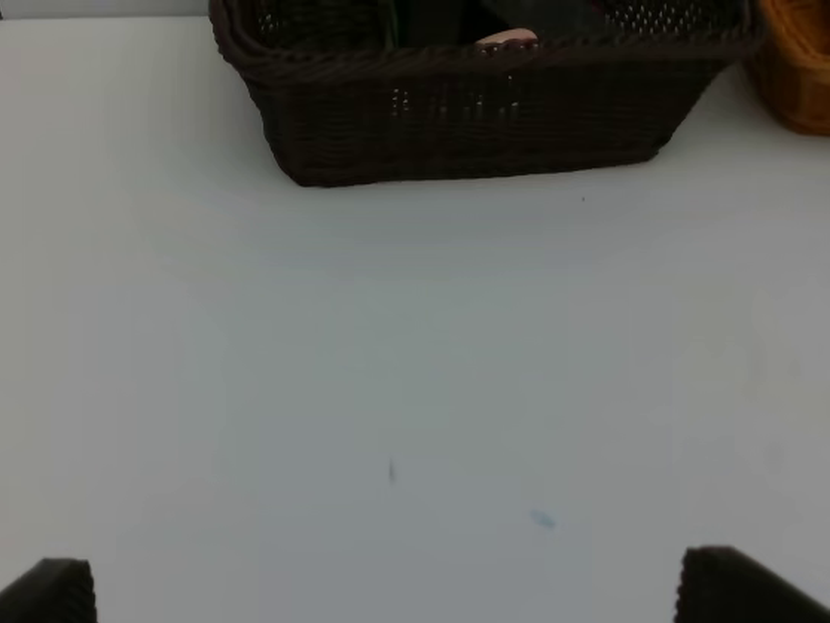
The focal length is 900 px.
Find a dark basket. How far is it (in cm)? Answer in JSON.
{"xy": [473, 112], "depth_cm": 49.1}
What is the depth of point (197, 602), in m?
0.39
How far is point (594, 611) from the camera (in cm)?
39.7
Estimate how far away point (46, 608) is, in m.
0.10
